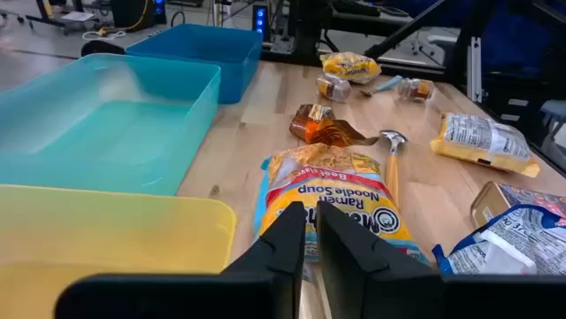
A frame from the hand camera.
<question>Tell me whether the ramen noodle packet at [474, 140] sits left of the fingers. (yes/no)</question>
<answer>No</answer>
<question>From the fingertips, how far forward (along the gripper axis) is the ramen noodle packet at [474, 140]? Tell me briefly.</question>
<answer>10.4 inches from the fingertips.</answer>
